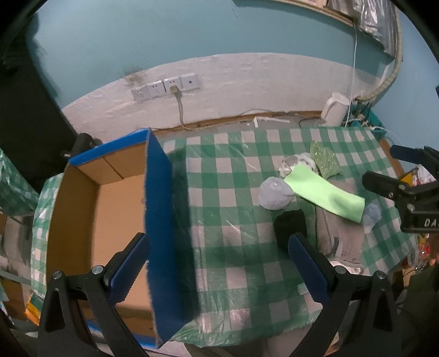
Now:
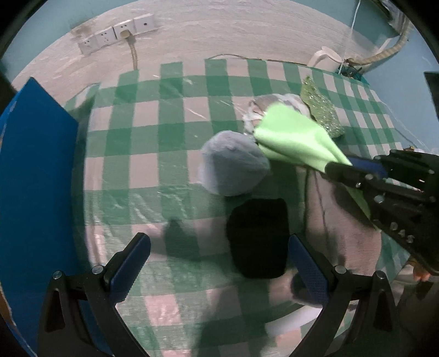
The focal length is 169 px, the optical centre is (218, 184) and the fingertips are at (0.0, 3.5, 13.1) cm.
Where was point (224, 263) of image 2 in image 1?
[272, 247]
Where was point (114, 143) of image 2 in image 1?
[207, 181]
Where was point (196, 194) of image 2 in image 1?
[257, 210]
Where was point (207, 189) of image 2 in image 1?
[263, 207]
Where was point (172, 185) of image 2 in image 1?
[244, 205]
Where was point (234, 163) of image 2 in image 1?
[277, 192]
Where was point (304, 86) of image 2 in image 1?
[311, 147]
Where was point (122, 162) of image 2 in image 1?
[214, 192]
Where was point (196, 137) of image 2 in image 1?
[254, 180]
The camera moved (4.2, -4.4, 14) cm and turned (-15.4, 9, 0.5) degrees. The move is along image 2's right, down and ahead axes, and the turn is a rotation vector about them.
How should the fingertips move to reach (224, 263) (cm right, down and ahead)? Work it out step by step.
Same point in image 1: (272, 247)
Lens distortion: small
With the camera's turn undone = (272, 247) rotated by (15.4, -9, -0.5) degrees = (242, 197)
Shift in y = 197 - 263 = -66 px
Pixels from centre = 197 - 184 = 13 px
Depth = (focal length * move down - pixels from centre * move ahead) / shift = (169 * (-4.4) - 13 * 14) / (-66) = (-743.6 - 182) / (-66) = -925.6 / (-66) = 14.0 cm
Right of the camera ≈ 0.5 cm
Down from the camera ≈ 7.1 cm
From the fingertips = (right, down, depth) - fingertips = (0.5, 7.1, 14.0) - (0.0, 3.5, 13.1) = (0.5, 3.6, 0.9) cm
Would the fingertips close on that exact spot? no
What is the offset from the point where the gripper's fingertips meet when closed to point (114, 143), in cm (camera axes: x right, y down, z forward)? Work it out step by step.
Same point in image 1: (207, 181)
Lens distortion: too large to triangulate
Depth by eye ≈ 15.1 cm
Right of the camera ≈ -11.0 cm
Down from the camera ≈ -4.4 cm
From the fingertips = (right, down, depth) - fingertips = (-11.0, -4.4, 15.1) - (0.0, 3.5, 13.1) = (-11.0, -7.9, 2.0) cm
Would the fingertips close on that exact spot? no
